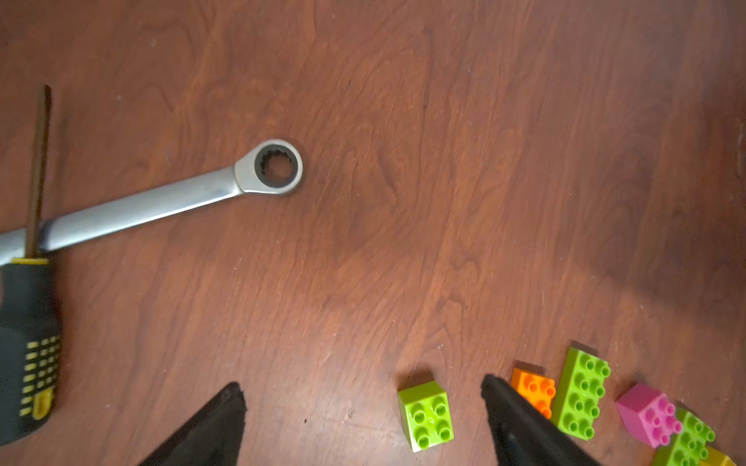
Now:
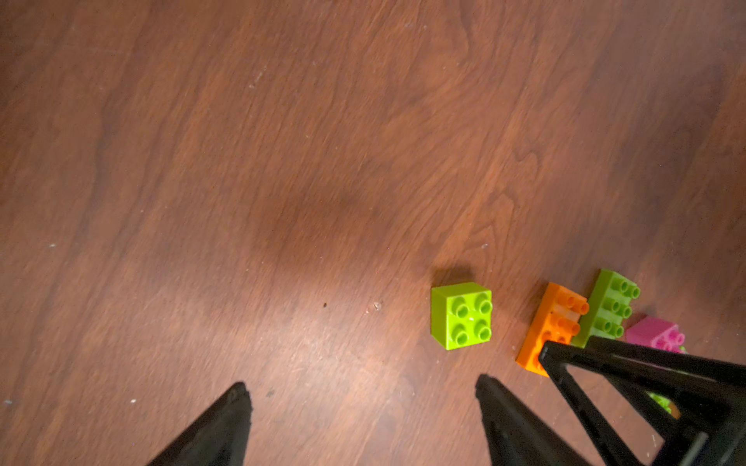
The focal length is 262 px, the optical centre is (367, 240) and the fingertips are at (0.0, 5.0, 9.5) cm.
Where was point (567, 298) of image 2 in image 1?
[532, 383]
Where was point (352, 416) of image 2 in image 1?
out of view
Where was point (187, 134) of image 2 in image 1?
[194, 311]
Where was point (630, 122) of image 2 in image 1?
[560, 214]
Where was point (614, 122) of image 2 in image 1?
[543, 218]
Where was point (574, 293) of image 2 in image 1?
[538, 377]
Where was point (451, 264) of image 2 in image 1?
[413, 368]
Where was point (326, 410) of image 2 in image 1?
out of view
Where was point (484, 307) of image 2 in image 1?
[439, 410]
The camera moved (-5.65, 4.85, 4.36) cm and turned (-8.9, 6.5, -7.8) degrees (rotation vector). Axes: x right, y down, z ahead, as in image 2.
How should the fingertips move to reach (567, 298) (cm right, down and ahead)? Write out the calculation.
Match in image 1: (532, 383)
Lens distortion: small
Corrected for the turn = (532, 383) rotated by (8.9, -6.5, 7.8) degrees = (468, 344)
Disparity in x = 468 - 567 = -99 px
Pixels from centre = 468 - 367 = 101 px
Depth = (focal length · move right - pixels from centre · move ahead) / disparity = (262 · (-5.65) - 101 · 4.36) / (-99) = (-1480.3 - 440.36) / (-99) = -1920.66 / (-99) = 19.4 cm
Right of the camera ≈ 14.9 cm
Down from the camera ≈ 4.0 cm
Offset = (right, down, depth) - fingertips = (14.9, 4.0, 19.4) - (0.0, 5.0, 9.5) = (14.9, -1.0, 9.9) cm
Between the fingers? no
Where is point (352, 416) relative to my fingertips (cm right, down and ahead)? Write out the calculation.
Match in image 1: out of view, so can't triangulate
Depth by eye ≈ 17.2 cm
Right of the camera ≈ -0.9 cm
Down from the camera ≈ 10.8 cm
Offset = (right, down, depth) - fingertips = (-0.9, 10.8, 17.2) - (0.0, 5.0, 9.5) = (-0.9, 5.8, 7.7) cm
Between the fingers? no
